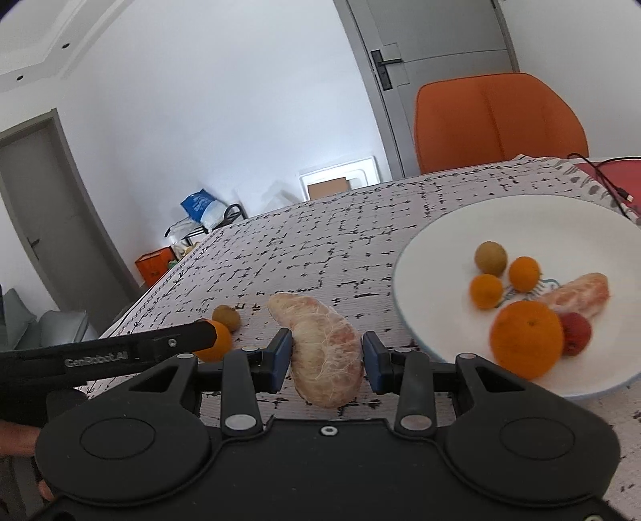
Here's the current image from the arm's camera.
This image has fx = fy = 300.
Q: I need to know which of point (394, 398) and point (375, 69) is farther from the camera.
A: Point (375, 69)
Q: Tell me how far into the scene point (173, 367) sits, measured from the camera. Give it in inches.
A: 3.1 in
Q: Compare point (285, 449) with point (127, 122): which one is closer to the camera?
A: Point (285, 449)
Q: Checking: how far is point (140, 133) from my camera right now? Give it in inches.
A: 69.0 in
